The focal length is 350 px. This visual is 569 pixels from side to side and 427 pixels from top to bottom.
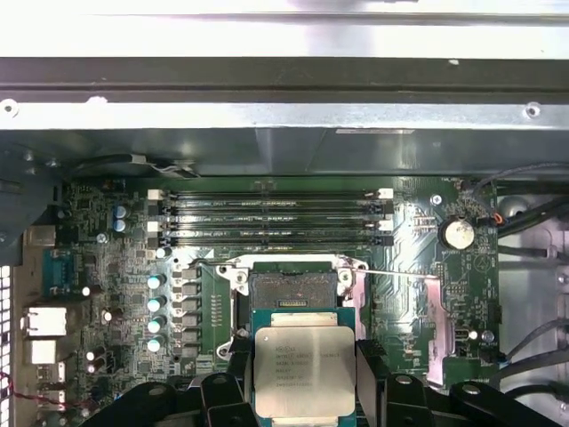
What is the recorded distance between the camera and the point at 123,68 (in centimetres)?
9.0

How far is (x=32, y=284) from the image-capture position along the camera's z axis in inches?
8.47

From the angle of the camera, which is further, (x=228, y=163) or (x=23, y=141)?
(x=228, y=163)

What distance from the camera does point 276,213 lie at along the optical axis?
23.9 centimetres

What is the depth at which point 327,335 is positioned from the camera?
143 mm

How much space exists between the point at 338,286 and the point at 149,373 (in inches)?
5.55

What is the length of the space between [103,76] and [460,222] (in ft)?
0.736

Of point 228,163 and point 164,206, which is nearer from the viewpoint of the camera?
point 228,163

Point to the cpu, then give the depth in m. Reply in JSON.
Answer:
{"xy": [304, 372], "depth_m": 0.142}

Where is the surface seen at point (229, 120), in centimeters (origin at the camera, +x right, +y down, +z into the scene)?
(-1.4, -2.5, 9.2)

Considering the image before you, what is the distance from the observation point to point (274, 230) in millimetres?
239

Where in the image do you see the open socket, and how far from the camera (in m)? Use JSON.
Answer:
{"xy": [293, 288], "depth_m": 0.236}

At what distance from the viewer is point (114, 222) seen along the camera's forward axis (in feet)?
0.776

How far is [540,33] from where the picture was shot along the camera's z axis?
0.856 ft

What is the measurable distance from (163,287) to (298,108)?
0.185 m

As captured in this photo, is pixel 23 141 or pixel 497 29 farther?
pixel 497 29

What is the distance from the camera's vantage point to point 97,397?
230mm

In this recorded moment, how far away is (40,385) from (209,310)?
113 millimetres

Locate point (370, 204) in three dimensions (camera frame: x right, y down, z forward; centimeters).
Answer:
(5.8, -0.9, 23.7)
